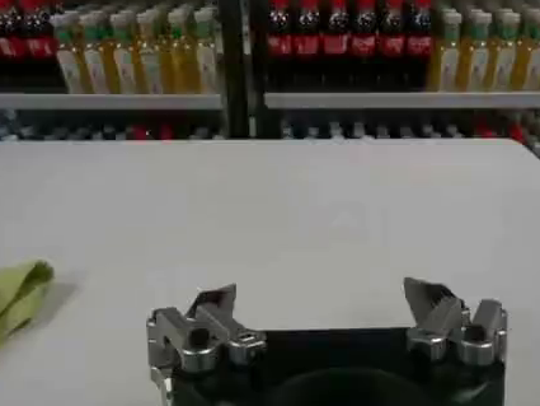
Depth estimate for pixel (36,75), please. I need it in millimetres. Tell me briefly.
Measured from the camera, pixel (36,75) is 1194 mm away.

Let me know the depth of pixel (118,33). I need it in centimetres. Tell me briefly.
From the viewpoint of this photo, pixel (118,33) is 111.6 cm away.

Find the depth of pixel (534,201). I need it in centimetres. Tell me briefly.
Pixel (534,201) lies at roughly 46.1 cm from the camera.

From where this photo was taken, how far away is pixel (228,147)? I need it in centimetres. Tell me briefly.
From the viewpoint of this photo, pixel (228,147) is 63.9 cm away.

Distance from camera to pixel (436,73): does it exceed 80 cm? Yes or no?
yes

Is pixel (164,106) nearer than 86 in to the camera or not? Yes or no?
yes

